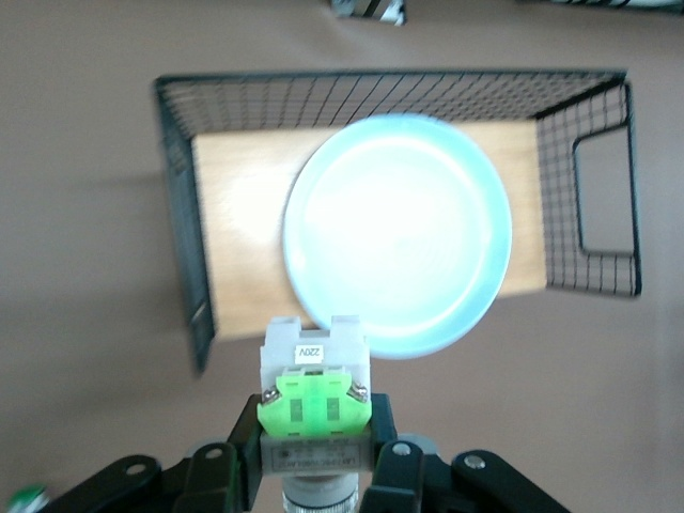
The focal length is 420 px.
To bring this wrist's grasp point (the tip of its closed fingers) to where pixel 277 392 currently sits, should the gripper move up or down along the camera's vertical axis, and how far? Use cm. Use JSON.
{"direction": "up", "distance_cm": 1.8}

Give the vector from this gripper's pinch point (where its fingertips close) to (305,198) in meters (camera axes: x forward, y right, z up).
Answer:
(0.144, -0.020, 0.109)

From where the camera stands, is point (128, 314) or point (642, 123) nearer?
point (128, 314)

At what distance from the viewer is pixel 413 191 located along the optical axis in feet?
1.103

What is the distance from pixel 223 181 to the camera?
0.303 meters

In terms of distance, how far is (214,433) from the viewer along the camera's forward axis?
466 mm

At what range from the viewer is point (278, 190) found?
31.2cm

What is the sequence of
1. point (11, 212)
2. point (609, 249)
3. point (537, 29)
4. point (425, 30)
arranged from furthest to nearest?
point (609, 249)
point (537, 29)
point (425, 30)
point (11, 212)

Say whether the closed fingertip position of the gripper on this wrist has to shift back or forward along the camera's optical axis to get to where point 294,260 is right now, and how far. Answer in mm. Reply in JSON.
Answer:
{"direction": "forward", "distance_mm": 139}

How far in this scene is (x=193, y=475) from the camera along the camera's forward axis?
0.103 m

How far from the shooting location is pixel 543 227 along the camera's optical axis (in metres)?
0.372

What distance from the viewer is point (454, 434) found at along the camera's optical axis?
0.541 metres

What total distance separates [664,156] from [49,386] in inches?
33.29

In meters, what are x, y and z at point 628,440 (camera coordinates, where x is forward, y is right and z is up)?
(0.615, 0.425, -0.269)

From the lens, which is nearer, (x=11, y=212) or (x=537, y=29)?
(x=11, y=212)

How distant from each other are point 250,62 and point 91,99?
0.169 metres

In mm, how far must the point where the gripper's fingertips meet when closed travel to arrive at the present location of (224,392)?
339

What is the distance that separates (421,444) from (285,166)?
0.234 m

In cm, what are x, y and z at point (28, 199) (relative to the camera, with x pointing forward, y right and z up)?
(41.1, -31.8, 6.2)

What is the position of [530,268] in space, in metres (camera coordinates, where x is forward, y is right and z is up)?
(0.369, 0.166, -0.007)

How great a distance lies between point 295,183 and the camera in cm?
31.5

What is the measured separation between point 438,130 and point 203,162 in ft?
0.589

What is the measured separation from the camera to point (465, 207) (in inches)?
13.61

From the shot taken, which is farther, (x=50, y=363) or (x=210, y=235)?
(x=50, y=363)

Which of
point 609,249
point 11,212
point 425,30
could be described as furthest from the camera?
point 609,249

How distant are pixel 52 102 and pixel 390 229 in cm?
36.5

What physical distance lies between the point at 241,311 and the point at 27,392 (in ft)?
0.938
